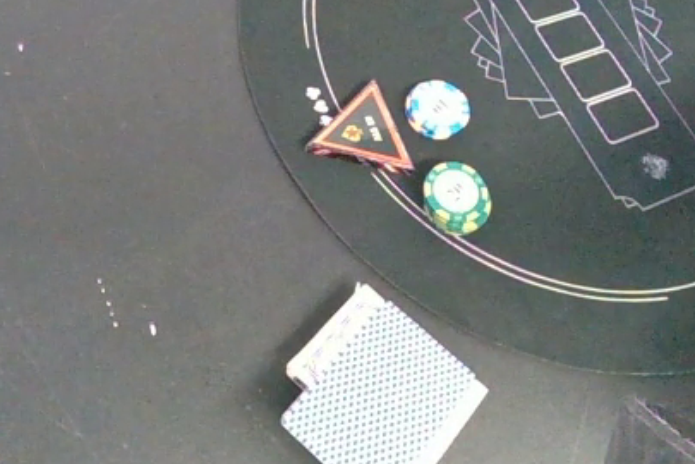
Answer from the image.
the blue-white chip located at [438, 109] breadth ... 0.04m.
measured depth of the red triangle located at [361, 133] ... 0.43m.
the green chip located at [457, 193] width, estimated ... 0.04m.
